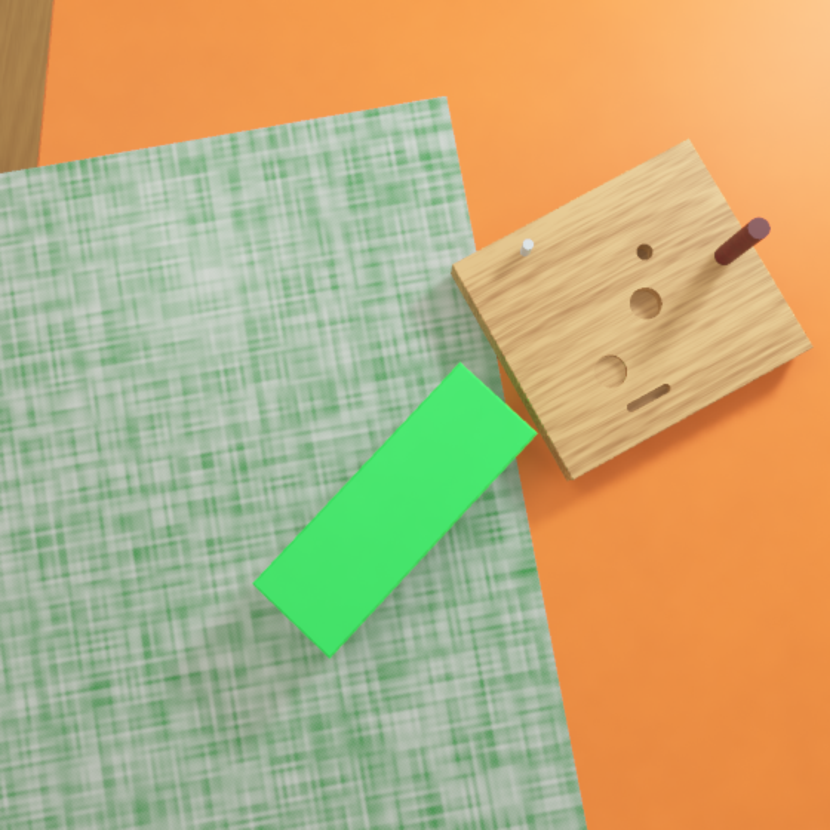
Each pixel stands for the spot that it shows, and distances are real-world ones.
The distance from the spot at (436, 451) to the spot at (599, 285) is 12 centimeters.
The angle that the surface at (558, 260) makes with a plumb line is 90°.
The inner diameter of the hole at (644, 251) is 1 centimeter.
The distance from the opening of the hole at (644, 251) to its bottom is 1 centimeter.
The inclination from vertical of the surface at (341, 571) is 90°.
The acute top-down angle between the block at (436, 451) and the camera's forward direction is 44°.
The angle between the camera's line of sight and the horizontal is 84°.
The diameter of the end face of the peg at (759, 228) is 1 centimeter.
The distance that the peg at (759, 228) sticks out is 5 centimeters.
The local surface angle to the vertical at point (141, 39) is 90°.
